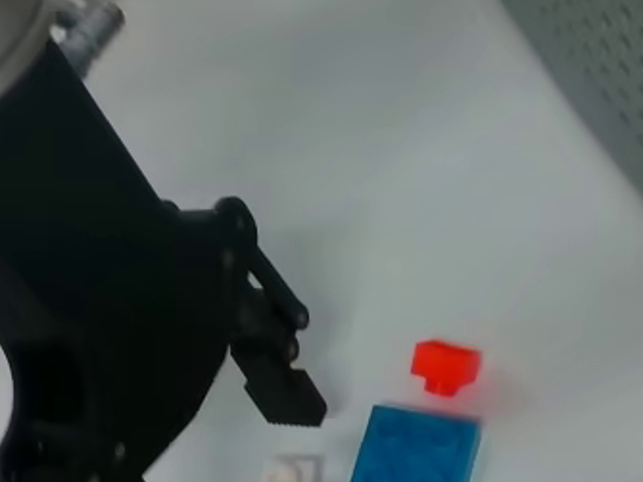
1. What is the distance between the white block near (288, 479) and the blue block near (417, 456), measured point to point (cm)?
3.9 centimeters
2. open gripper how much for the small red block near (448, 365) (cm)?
1.9 centimeters
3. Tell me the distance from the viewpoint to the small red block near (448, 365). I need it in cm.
33.3 centimeters
